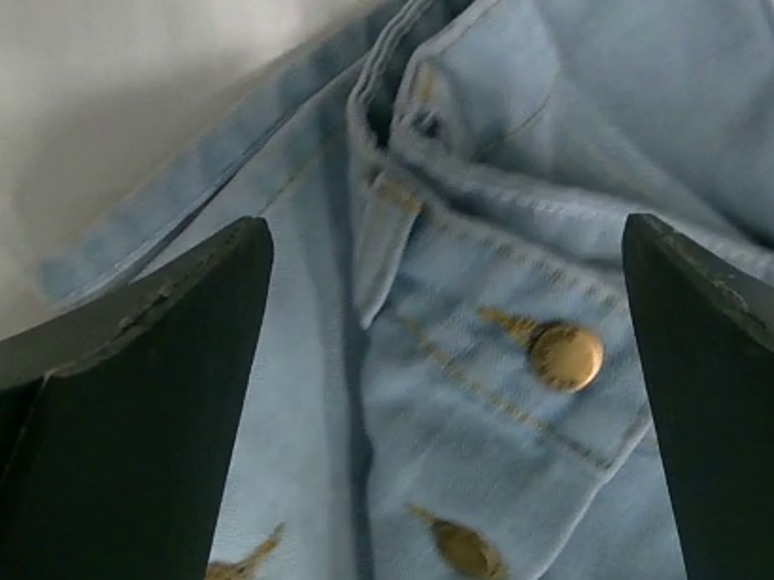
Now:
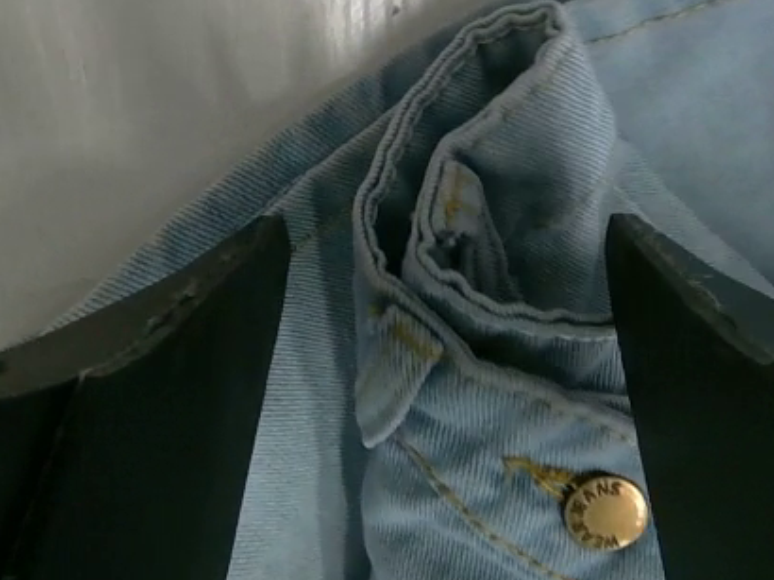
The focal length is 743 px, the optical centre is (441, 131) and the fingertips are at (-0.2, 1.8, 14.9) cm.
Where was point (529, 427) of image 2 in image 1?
[497, 275]
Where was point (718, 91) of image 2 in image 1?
[638, 34]
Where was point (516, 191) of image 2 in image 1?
[479, 102]
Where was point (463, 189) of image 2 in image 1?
[435, 82]
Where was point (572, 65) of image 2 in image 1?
out of view
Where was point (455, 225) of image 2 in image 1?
[430, 107]
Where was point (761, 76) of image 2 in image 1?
[671, 19]
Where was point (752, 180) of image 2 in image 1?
[676, 113]
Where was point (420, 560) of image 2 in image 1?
[413, 424]
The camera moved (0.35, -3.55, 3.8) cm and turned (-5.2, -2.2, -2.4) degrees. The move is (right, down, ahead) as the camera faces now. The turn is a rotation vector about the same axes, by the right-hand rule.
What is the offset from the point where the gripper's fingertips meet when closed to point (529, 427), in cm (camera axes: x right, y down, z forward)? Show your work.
Match in image 1: (497, 275)
Lens distortion: small
Corrected for the turn = (497, 275) rotated by (5.2, 2.2, 2.4) degrees = (520, 209)
Parallax in y = 209 - 427 = -218 px
Pixels from centre = 209 - 131 = 78 px
Depth = (focal length * move down - pixels from centre * move ahead) / parallax = (743 * (-3.55) - 78 * 3.8) / (-218) = (-2637.65 - 296.4) / (-218) = -2934.05 / (-218) = 13.5 cm
Right of the camera = (x - centre x) * depth / focal length = (529 - 441) * 13.5 / 743 = 1.6 cm
Down from the camera = (y - centre y) * depth / focal length = (427 - 131) * 13.5 / 743 = 5.4 cm
From the fingertips = (right, down, depth) - fingertips = (1.6, 5.4, 13.5) - (-0.2, 1.8, 14.9) = (1.8, 3.6, -1.4) cm
If I closed now, would that point be between the fingertips? maybe
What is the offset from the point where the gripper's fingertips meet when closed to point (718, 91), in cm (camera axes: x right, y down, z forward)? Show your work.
Match in image 1: (638, 34)
Lens distortion: small
Corrected for the turn = (638, 34) rotated by (5.2, 2.2, 2.4) degrees = (678, -28)
Parallax in y = -28 - 91 = -119 px
Pixels from centre = -28 - 131 = -159 px
Depth = (focal length * move down - pixels from centre * move ahead) / parallax = (743 * (-3.55) - (-159) * 3.8) / (-119) = (-2637.65 - (-604.2)) / (-119) = -2033.45 / (-119) = 17.1 cm
Right of the camera = (x - centre x) * depth / focal length = (718 - 441) * 17.1 / 743 = 6.4 cm
Down from the camera = (y - centre y) * depth / focal length = (91 - 131) * 17.1 / 743 = -0.9 cm
From the fingertips = (right, down, depth) - fingertips = (6.4, -0.9, 17.1) - (-0.2, 1.8, 14.9) = (6.6, -2.7, 2.2) cm
If I closed now, would that point be between the fingertips? no
